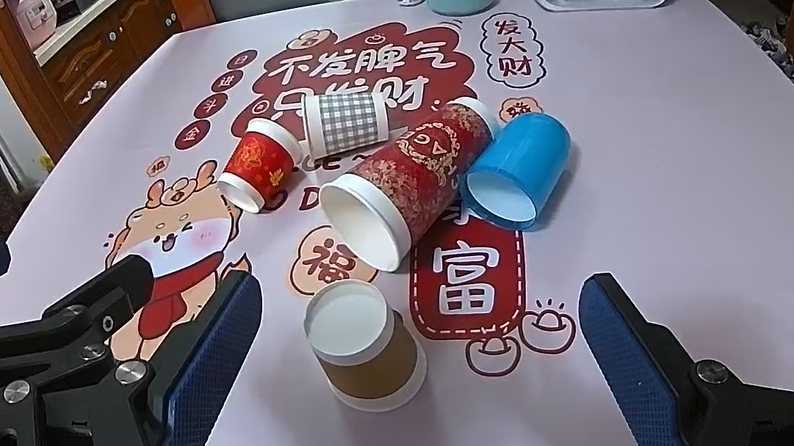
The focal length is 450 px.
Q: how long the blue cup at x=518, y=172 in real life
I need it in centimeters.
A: about 11.1 centimeters
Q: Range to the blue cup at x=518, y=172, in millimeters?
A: about 355 millimeters
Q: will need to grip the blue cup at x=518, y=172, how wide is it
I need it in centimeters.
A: about 6.9 centimeters
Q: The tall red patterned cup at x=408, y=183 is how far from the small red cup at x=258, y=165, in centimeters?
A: about 16.9 centimeters
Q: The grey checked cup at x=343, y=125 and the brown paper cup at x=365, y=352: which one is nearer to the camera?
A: the brown paper cup
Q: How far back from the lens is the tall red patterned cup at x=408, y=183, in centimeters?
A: about 34.5 centimeters
